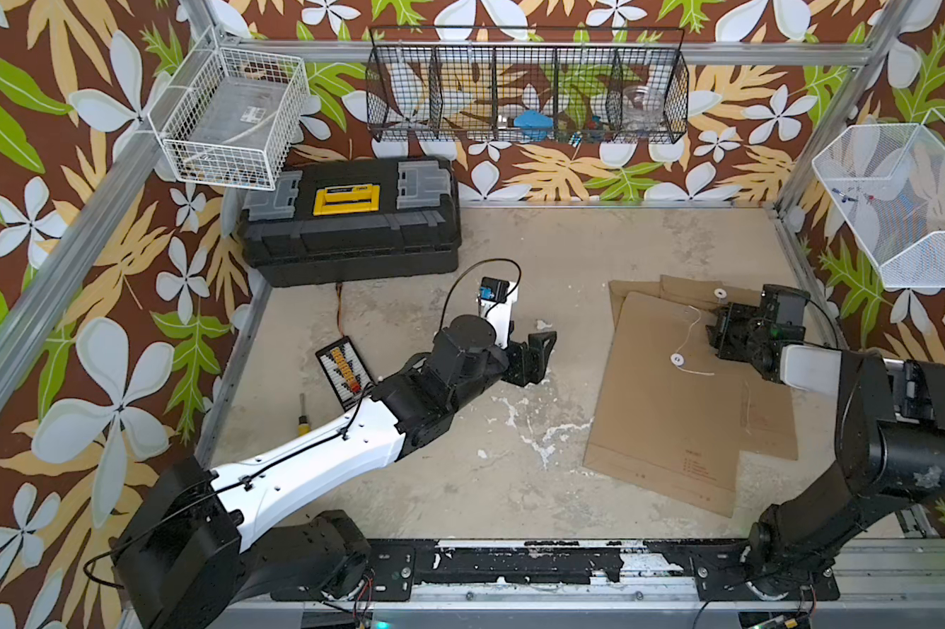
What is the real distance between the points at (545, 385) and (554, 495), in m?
0.188
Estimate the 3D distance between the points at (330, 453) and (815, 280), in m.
1.082
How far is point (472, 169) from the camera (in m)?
1.204
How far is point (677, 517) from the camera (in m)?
0.810
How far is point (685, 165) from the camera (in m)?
1.188
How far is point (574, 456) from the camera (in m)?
0.868
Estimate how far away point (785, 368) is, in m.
0.700
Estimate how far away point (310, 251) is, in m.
0.990
